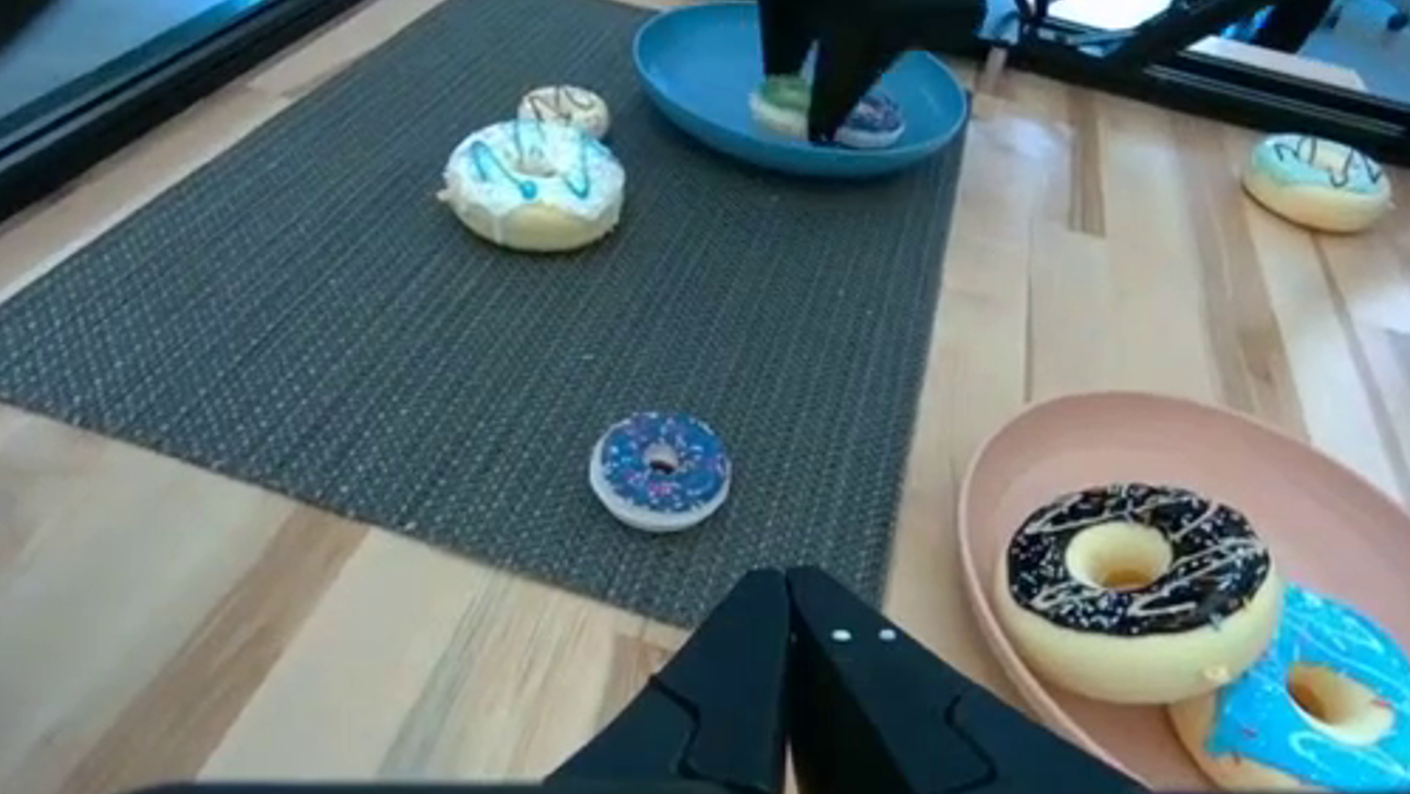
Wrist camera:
Determine whether the blue donut at (665, 470) is wider than 0.09 m. True or false? Answer: false
Depth to the white donut at (535, 179), please. [m] Number only. Answer: 0.418
How much distance separates the camera from the pink plate at (1092, 436) (m)? Number only. Answer: 0.371
i need the depth for the blue donut at (665, 470)
[m] Number only. Answer: 0.326
